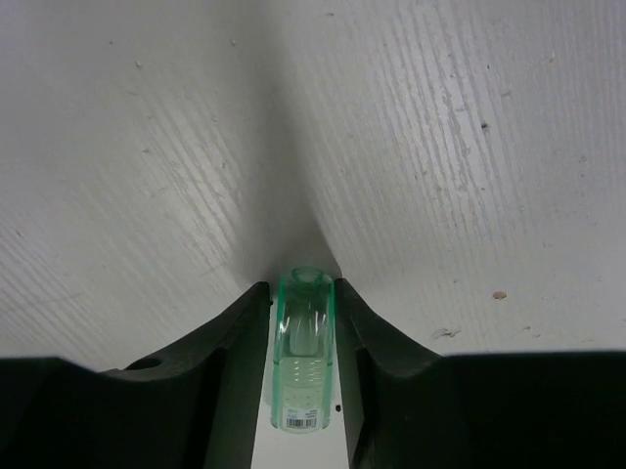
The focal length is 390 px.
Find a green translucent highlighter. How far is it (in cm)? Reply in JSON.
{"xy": [305, 312], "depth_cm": 13.9}
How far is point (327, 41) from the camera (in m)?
0.109
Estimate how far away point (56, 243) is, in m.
0.137
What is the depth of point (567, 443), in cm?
2.9
